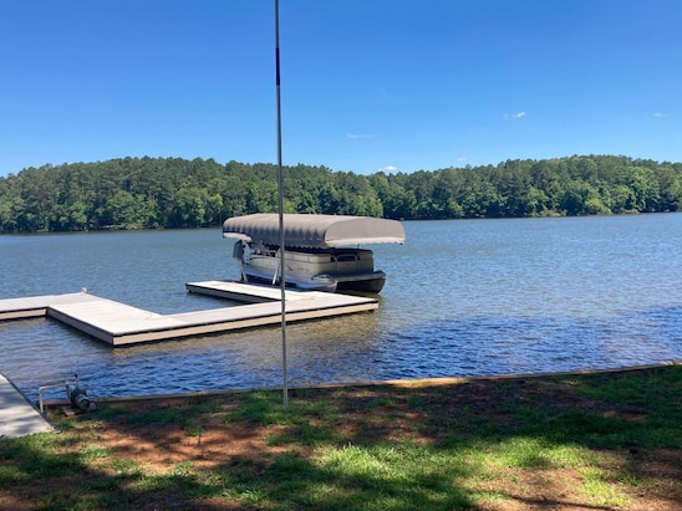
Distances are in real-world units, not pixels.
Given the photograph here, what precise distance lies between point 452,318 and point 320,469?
1380 centimetres

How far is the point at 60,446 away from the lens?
20.7ft

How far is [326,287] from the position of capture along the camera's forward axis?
76.5 feet

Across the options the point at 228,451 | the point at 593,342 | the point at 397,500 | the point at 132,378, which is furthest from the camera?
the point at 593,342

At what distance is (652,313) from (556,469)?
1597 centimetres

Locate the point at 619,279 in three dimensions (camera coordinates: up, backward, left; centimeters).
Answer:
(-116, -2868, -1342)

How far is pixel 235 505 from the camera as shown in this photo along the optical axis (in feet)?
15.4

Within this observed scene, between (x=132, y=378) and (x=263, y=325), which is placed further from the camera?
(x=263, y=325)

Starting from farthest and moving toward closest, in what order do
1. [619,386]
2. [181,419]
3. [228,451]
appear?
[619,386], [181,419], [228,451]

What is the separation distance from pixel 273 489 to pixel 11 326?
17.5m

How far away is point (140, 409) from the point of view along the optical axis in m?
8.04

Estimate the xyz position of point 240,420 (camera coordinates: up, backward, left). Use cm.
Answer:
(-207, -719, 125)

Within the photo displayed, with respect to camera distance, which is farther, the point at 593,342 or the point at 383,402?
the point at 593,342

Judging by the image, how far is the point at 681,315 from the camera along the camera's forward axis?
1875cm

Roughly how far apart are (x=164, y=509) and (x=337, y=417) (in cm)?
301

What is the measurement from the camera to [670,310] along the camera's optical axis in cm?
1978

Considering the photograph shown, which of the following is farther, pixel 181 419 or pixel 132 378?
pixel 132 378

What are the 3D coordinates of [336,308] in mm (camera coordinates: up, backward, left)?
(-1786, -19344, 149)

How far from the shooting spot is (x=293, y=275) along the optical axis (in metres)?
24.8

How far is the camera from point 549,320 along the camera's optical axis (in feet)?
60.5

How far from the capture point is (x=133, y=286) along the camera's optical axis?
29970mm

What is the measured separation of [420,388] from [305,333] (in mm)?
8071

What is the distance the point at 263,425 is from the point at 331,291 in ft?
53.6
